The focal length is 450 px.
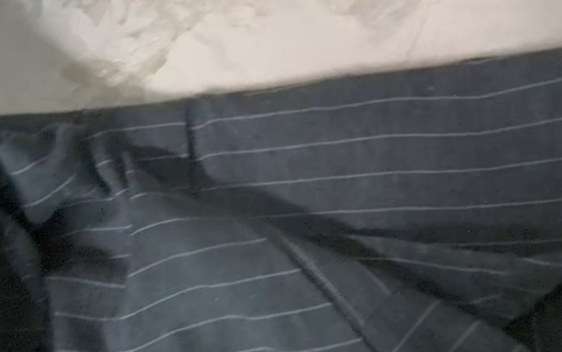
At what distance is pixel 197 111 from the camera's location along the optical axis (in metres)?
0.187

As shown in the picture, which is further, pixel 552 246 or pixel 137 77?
pixel 137 77

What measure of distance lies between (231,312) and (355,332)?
0.137 ft

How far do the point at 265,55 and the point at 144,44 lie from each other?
0.186 feet

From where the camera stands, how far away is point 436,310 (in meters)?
0.129

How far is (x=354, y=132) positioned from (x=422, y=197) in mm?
33

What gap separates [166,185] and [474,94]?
0.117 m

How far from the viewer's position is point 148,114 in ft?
0.636

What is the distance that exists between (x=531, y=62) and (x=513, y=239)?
58 mm

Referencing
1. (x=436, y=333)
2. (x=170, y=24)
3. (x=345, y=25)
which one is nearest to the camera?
(x=436, y=333)

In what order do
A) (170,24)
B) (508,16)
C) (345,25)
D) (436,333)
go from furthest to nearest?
(170,24) → (345,25) → (508,16) → (436,333)

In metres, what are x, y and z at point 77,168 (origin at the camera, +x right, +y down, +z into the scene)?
(-0.072, -0.002, 0.177)

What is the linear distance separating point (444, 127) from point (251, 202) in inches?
2.96

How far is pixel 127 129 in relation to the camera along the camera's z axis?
19.3 cm

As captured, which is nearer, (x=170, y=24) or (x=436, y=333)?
(x=436, y=333)

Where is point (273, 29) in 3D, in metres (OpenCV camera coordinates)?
(-0.002, -0.056, 0.189)

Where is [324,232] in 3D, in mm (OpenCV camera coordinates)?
(17, 19, 161)

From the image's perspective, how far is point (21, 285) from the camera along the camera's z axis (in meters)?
0.175

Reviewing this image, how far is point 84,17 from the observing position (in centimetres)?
22.2

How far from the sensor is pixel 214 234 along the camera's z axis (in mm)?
156

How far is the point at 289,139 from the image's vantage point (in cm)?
17.1

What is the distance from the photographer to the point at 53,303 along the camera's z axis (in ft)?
0.579

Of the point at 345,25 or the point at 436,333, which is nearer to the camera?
the point at 436,333
